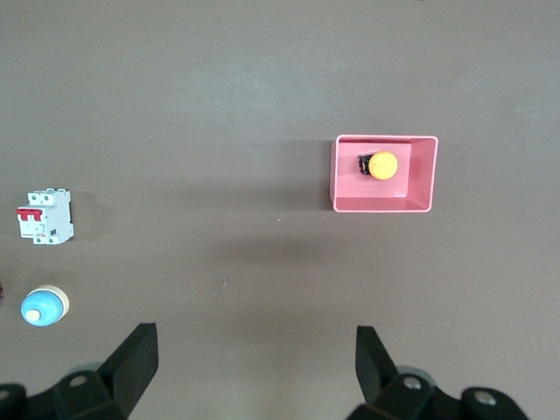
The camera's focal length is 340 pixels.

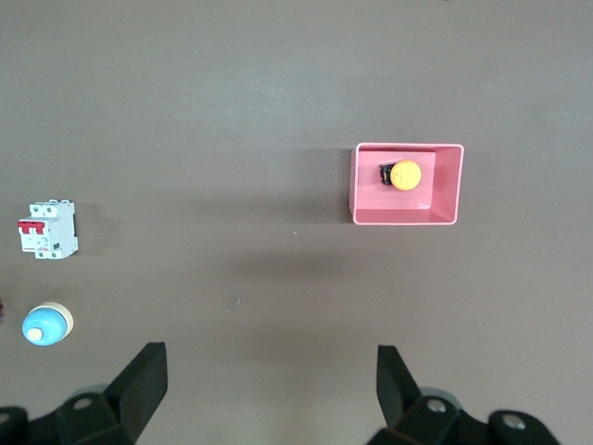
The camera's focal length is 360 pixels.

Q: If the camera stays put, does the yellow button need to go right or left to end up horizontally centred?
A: Left.
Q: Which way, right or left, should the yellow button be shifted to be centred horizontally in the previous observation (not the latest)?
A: Left.
